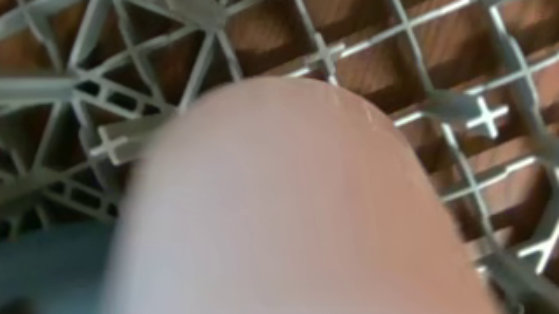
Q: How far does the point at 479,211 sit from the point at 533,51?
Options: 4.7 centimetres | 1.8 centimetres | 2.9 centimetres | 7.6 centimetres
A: 7.6 centimetres
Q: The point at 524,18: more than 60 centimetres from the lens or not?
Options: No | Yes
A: No
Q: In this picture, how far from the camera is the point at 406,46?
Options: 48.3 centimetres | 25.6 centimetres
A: 25.6 centimetres
